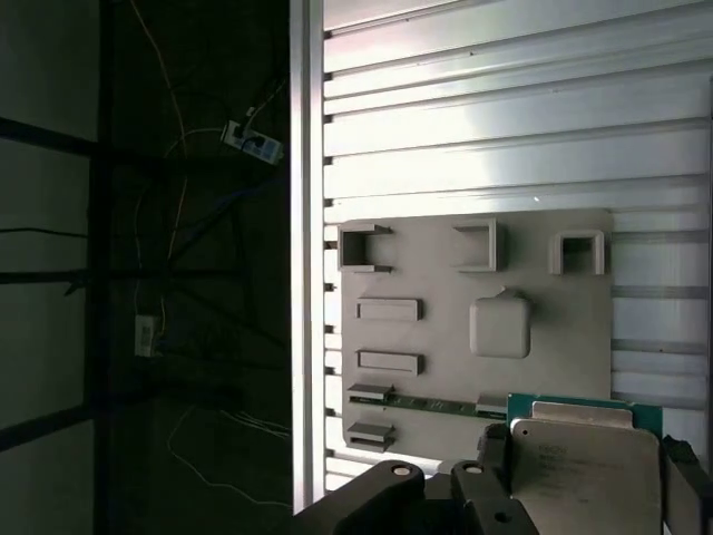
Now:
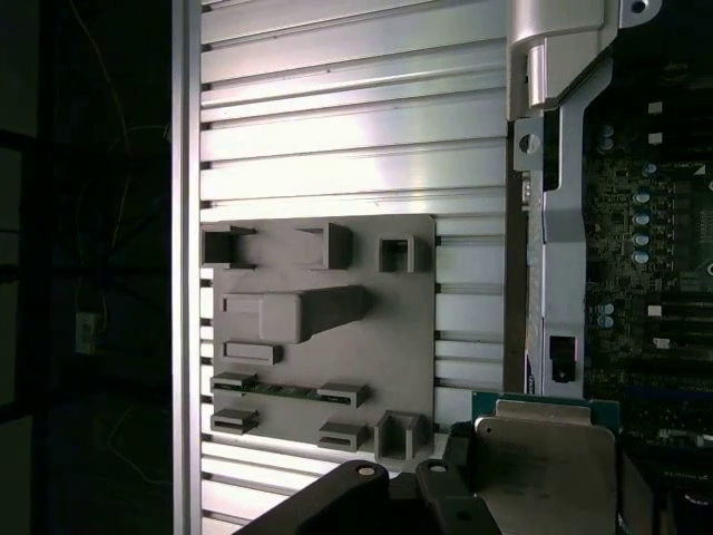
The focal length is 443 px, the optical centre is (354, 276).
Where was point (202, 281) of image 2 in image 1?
[325, 285]
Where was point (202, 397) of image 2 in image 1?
[326, 410]
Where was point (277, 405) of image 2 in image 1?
[423, 420]
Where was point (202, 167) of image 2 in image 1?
[324, 163]
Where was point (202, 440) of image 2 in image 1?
[326, 456]
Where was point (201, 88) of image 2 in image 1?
[323, 78]
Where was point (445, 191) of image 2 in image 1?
[623, 181]
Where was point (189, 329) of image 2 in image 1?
[312, 337]
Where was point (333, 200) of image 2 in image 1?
[481, 195]
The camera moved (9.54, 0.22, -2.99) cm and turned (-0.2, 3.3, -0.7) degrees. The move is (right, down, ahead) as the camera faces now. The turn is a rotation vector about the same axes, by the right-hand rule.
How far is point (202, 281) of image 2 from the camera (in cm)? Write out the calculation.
In image 1: (325, 285)
Lens distortion: small
Corrected for the turn = (325, 285) rotated by (0.2, -3.3, 0.7) degrees = (299, 283)
Shift in x = 299 - 202 = 97 px
Pixels from centre = 299 - 354 = -55 px
Depth = (focal length * move right - pixels from centre * move ahead) / shift = (443 * 9.54 - (-55) * (-2.99)) / 97 = (4226.22 - 164.45) / 97 = 4061.77 / 97 = 41.9 cm
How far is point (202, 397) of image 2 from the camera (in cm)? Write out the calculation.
In image 1: (326, 410)
Lens distortion: small
Corrected for the turn = (326, 410) rotated by (0.2, -3.3, 0.7) degrees = (299, 409)
Shift in x = 299 - 202 = 97 px
Pixels from centre = 299 - 354 = -55 px
Depth = (focal length * move right - pixels from centre * move ahead) / shift = (443 * 9.54 - (-55) * (-2.99)) / 97 = (4226.22 - 164.45) / 97 = 4061.77 / 97 = 41.9 cm
